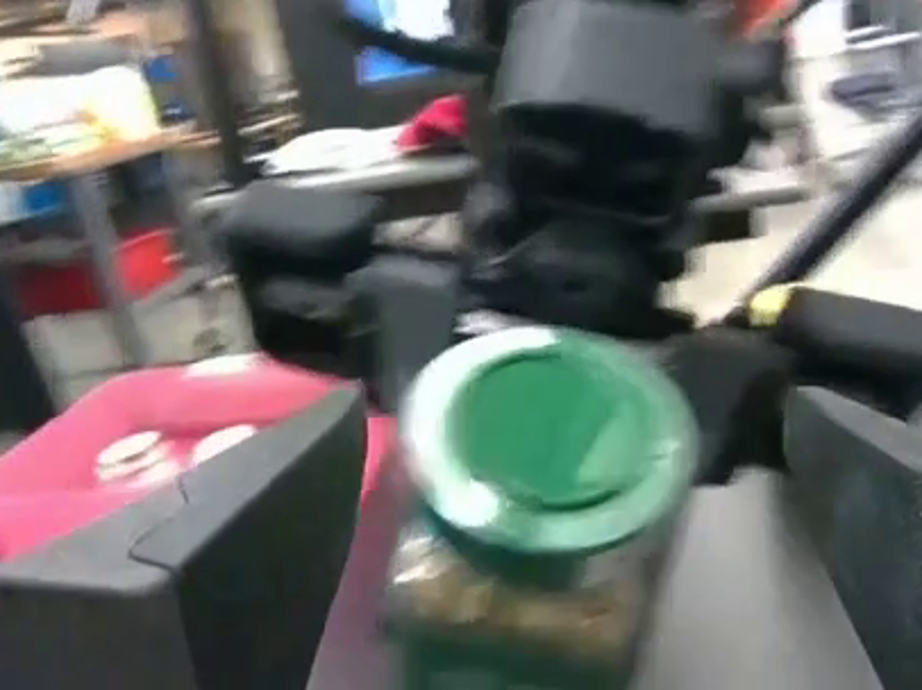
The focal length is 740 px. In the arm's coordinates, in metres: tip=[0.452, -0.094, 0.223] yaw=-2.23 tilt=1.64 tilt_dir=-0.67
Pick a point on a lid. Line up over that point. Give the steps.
Lid: pixel (548, 418)
Going straight down, the gripper lands at: (589, 481)
Gap right in the picture ≈ -0.005 m
Gap up in the picture ≈ 0.009 m
Picture right, in the arm's axes = (cos(yaw), sin(yaw)) = (cos(-2.23), sin(-2.23)) = (-0.612, -0.790)
Picture up, in the arm's axes = (-sin(yaw), cos(yaw)) = (0.790, -0.612)
Move = gap right · picture right + gap up · picture up = -0.005 · (-0.612, -0.790) + 0.009 · (0.790, -0.612) = (0.010, -0.002) m
Goal = tip + move = (0.452, -0.094) + (0.010, -0.002) = (0.462, -0.096) m
Distance to move = √(0.010² + (-0.002)²) = 0.010 m
Lined up before the move (within 0.02 m)? 0.010 < 0.02, so yes
